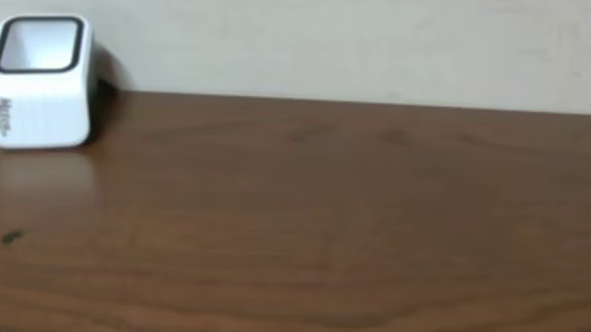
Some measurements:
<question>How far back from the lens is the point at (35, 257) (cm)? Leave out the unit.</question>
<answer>36.8</answer>
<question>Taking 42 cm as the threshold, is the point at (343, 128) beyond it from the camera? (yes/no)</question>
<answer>yes</answer>
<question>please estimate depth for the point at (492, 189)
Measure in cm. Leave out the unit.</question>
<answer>47.2</answer>
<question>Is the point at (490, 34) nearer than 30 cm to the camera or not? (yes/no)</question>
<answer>no</answer>
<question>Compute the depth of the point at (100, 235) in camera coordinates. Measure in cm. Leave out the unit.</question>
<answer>39.2</answer>
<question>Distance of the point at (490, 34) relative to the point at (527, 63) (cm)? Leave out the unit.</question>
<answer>5.2</answer>
